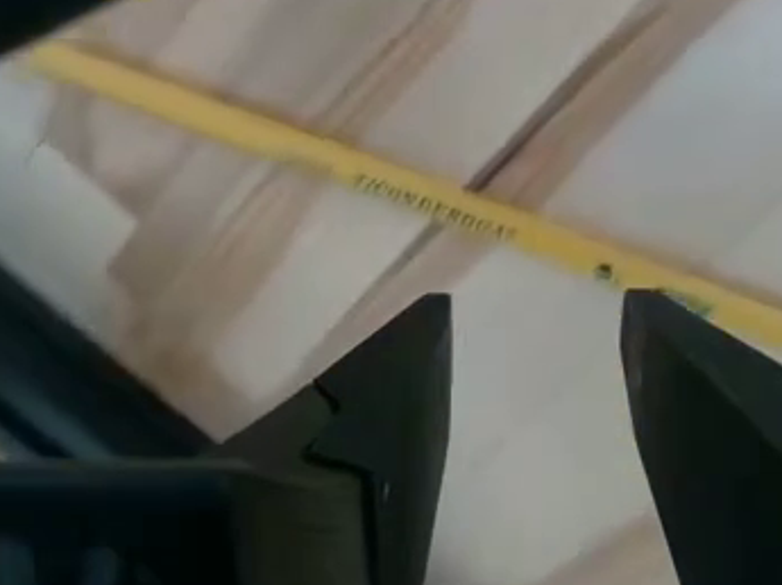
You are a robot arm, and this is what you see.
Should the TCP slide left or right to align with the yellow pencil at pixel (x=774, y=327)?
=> right
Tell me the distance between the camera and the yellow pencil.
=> roughly 14.3 centimeters
